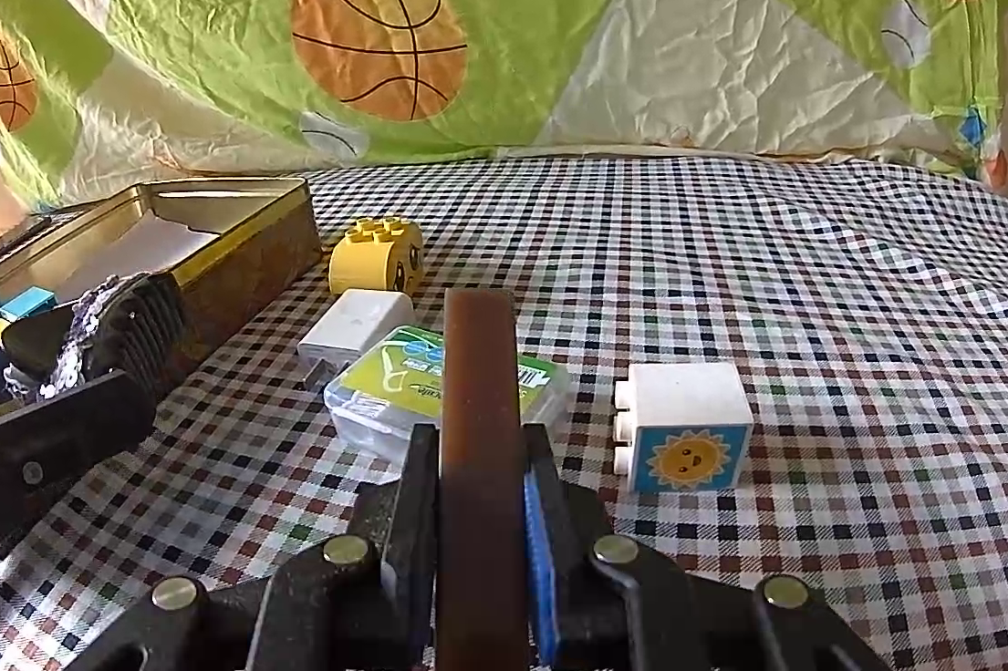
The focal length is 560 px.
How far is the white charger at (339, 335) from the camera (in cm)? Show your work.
Actual size: about 5.7 cm
Opposite edges: (300, 366), (398, 292)
Size in the image = sqrt((398 - 300)^2 + (366 - 292)^2) = 123 px
Depth = focal length * actual size / size in the image = 560 * 5.7 / 123 = 26.0 cm
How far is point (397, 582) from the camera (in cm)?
7.2
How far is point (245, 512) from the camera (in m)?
0.18
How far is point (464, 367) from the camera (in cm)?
11.5
